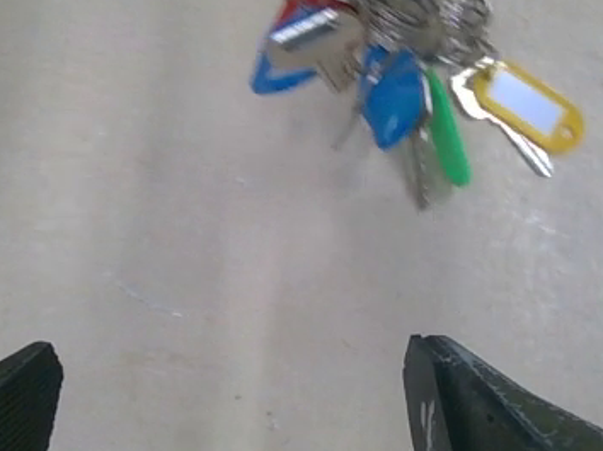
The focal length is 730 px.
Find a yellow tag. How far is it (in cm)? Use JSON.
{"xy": [516, 97], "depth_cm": 29.4}
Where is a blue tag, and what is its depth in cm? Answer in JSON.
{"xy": [397, 94], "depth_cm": 23.1}
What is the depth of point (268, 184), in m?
0.285
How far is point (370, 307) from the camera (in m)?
0.277
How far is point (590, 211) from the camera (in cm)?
28.6
